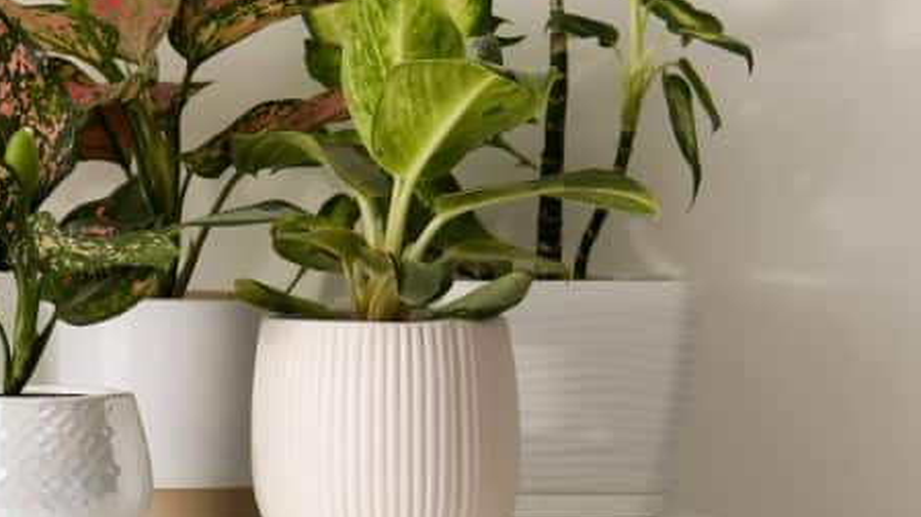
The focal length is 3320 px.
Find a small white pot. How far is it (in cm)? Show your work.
Pixel: (386, 438)
Edge pixels: (257, 427), (517, 446)
Size in pixels = √((517 - 257)² + (446 - 427)²) = 261 px
Physical size ≈ 12.5 cm
Depth = focal length × physical size / size in pixels = 3320 × 12.5 / 261 = 159.0 cm
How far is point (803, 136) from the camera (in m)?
1.846
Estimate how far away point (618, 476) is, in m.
1.721
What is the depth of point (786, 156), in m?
1.844
